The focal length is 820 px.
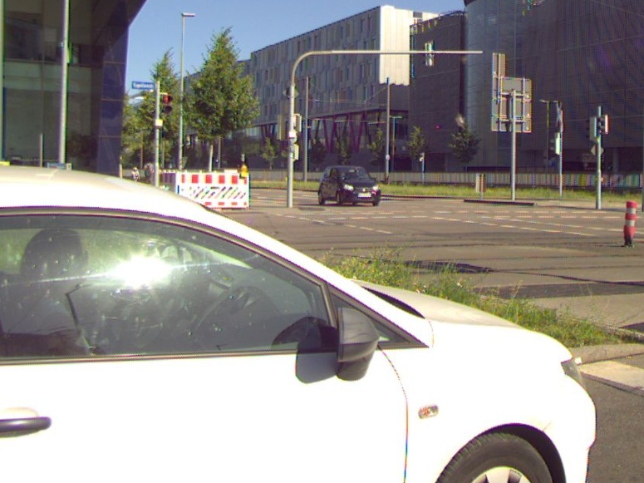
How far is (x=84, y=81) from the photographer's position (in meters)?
34.4

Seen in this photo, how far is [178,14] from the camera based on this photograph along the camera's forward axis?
40.1m

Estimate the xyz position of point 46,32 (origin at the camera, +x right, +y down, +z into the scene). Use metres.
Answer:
(-11.17, -8.18, 33.24)

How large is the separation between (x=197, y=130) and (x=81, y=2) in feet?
22.8

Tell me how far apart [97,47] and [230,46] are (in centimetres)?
694

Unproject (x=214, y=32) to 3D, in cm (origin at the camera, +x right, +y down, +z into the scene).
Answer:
(-476, -902, 3623)

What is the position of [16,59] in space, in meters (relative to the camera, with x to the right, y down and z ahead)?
(-12.12, -7.03, 32.77)

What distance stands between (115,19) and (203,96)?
568 cm

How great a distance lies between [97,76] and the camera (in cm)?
3150

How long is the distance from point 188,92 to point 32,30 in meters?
7.86

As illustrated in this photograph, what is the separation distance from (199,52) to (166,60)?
10437 mm

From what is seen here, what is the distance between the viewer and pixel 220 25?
36257 millimetres

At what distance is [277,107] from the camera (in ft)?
91.2

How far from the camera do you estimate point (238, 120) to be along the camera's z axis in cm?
3598

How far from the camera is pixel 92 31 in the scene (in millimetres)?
32257

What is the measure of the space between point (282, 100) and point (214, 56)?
369 inches

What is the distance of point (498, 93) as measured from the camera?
111 ft

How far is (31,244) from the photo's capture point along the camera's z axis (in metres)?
2.76
